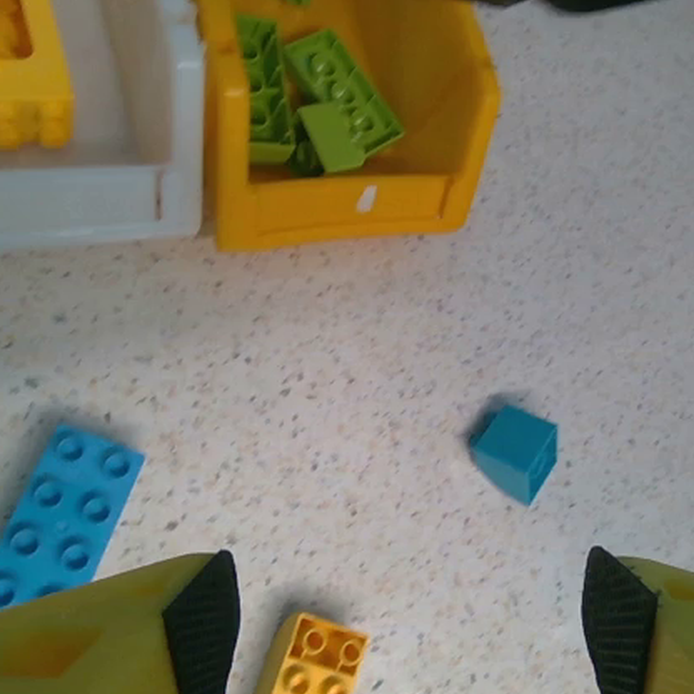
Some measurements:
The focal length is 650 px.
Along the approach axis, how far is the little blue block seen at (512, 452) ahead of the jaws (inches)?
7.2 in
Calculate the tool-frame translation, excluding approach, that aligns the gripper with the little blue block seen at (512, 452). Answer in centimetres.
4.7 cm to the right; 10.9 cm down
